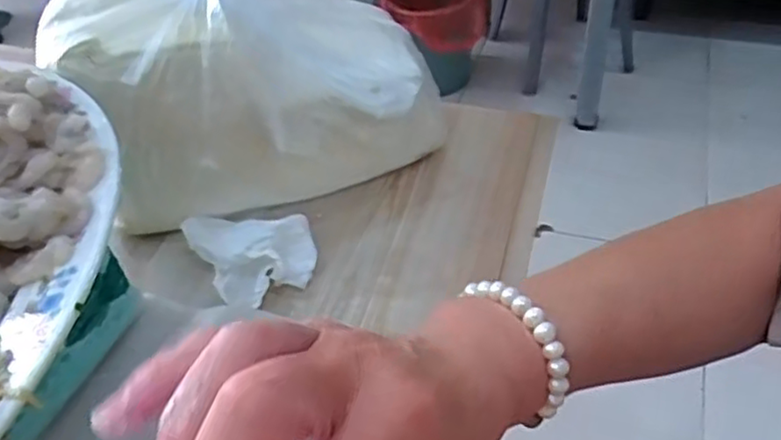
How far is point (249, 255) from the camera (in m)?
0.373
